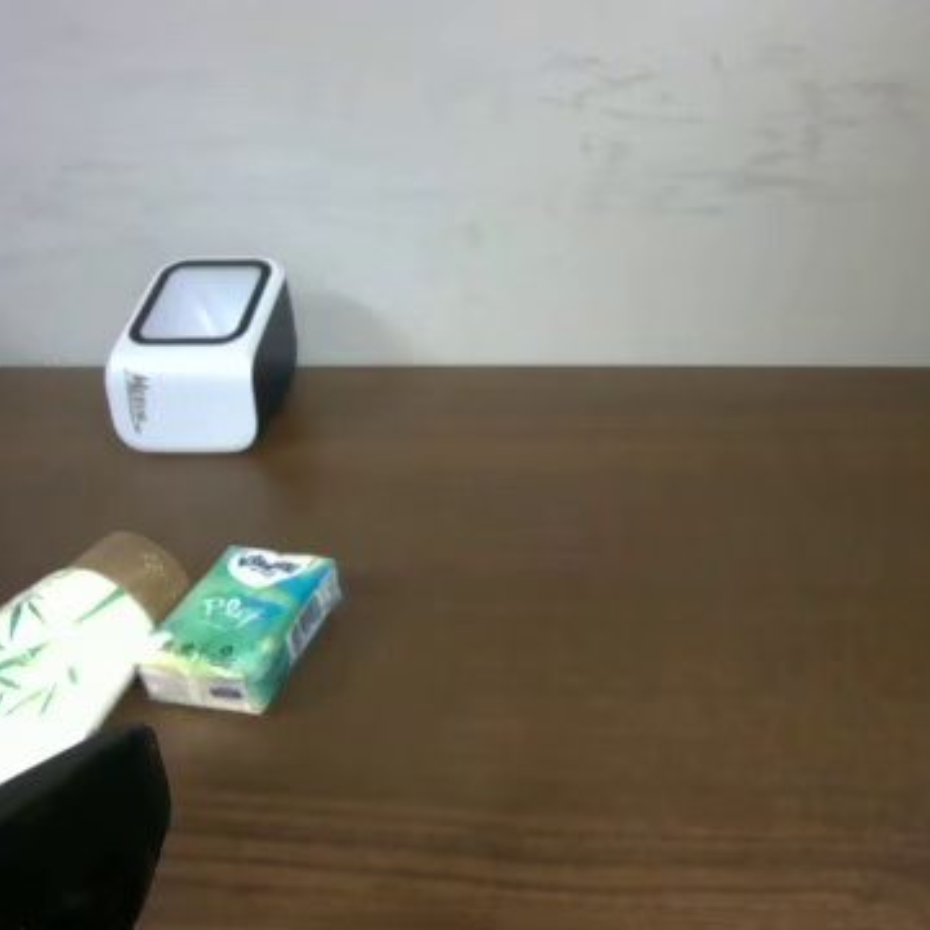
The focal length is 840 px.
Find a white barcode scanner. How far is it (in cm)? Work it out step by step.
Position in the image: (202, 360)
Edges: (112, 355), (295, 355)
Size in the image = 295 - 112 = 183 px
Physical size ≈ 11.3 cm
Depth = focal length × physical size / size in the image = 840 × 11.3 / 183 = 51.9 cm
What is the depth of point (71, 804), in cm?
7.8
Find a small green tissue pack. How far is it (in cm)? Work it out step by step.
Position in the image: (231, 641)
Edges: (188, 703), (288, 556)
Size in the image = √((288 - 188)² + (703 - 556)²) = 178 px
Physical size ≈ 7.1 cm
Depth = focal length × physical size / size in the image = 840 × 7.1 / 178 = 33.5 cm
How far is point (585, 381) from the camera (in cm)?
60.3
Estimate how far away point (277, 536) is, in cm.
43.8
